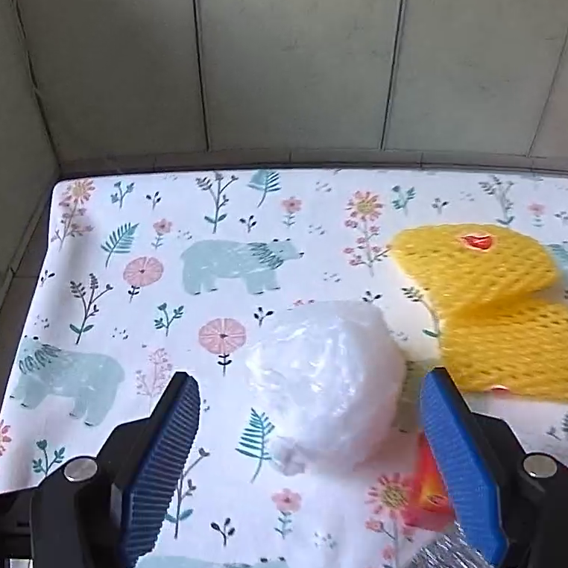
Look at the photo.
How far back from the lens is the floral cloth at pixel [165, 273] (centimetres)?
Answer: 23.8
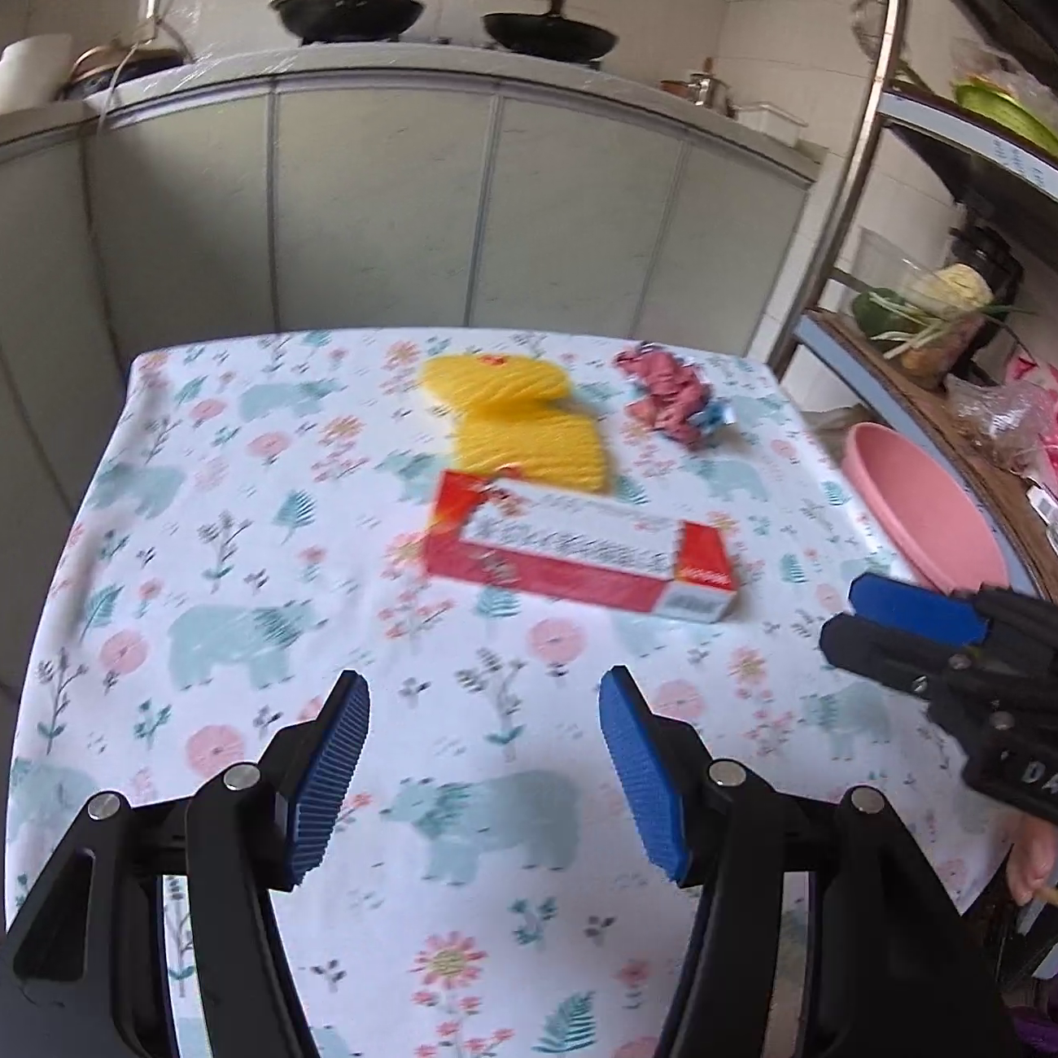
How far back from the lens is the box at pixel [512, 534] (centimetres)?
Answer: 20.1
